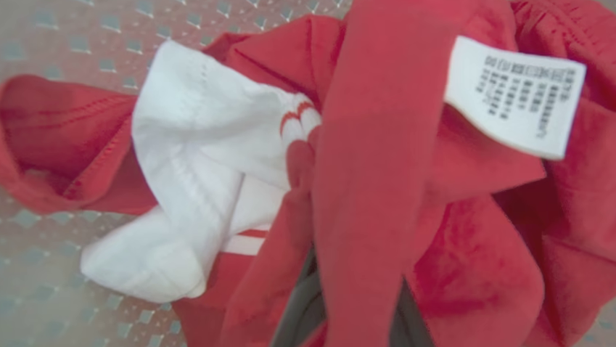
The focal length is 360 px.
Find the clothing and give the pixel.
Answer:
[405, 162]

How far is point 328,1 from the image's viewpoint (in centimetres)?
15.8

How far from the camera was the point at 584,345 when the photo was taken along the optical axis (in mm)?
153

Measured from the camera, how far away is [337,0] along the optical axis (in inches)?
6.31

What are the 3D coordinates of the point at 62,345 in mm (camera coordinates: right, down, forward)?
(-83, 58, 126)

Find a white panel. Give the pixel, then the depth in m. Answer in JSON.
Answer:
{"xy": [200, 162], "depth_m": 0.139}

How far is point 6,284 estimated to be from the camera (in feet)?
0.379

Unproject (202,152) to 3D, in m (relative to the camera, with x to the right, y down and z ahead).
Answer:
(-0.038, -0.008, 0.138)

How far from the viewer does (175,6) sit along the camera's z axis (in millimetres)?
132

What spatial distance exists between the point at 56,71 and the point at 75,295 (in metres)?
0.079

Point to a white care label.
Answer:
(513,94)

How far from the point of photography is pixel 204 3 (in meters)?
0.136

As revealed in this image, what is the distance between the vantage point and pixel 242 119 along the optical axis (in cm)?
12.8

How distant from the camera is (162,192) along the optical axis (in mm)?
139
